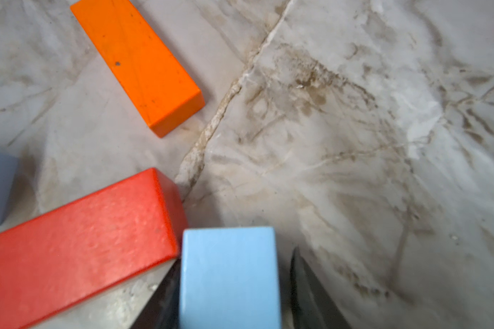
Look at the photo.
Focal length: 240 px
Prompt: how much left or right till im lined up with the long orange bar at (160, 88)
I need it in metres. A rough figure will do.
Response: left by 0.04 m

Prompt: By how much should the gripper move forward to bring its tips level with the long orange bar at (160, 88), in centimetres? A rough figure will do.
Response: around 5 cm

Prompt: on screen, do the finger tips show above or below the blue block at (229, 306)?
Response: above

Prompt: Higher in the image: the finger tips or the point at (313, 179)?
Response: the point at (313, 179)

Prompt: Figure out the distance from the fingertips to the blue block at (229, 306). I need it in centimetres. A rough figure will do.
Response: around 3 cm

